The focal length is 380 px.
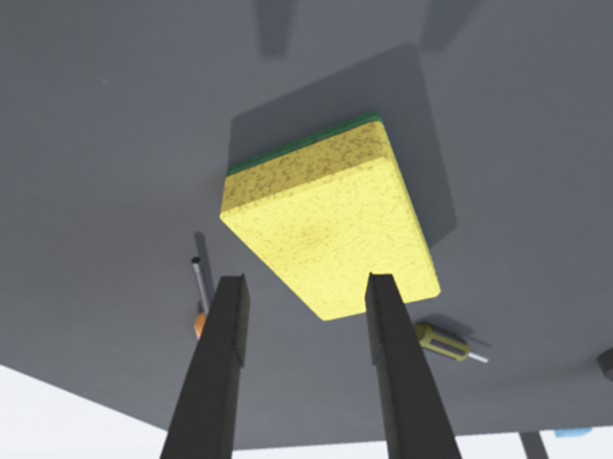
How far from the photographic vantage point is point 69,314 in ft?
0.960

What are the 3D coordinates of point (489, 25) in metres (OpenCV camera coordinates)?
(0.063, -0.071, 0.132)

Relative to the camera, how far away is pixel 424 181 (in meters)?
0.190

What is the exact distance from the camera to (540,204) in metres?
0.206

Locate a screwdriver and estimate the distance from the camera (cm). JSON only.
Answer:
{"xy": [444, 342], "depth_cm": 31.5}

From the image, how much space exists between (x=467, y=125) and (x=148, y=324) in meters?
0.275

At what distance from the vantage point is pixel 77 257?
0.768 feet

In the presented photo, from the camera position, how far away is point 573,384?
0.479m

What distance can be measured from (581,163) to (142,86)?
200 mm

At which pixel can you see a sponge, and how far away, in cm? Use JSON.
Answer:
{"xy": [331, 216], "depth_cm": 16.1}

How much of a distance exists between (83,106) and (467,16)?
0.484 feet

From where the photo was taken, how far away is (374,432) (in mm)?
685

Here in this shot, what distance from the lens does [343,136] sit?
0.154 meters

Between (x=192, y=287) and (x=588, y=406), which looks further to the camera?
(x=588, y=406)

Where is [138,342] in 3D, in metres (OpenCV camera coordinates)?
(-0.150, 0.101, 0.339)

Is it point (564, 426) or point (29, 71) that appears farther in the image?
point (564, 426)

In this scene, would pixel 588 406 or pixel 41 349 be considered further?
pixel 588 406

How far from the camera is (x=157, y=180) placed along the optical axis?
0.185 meters

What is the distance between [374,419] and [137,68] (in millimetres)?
609
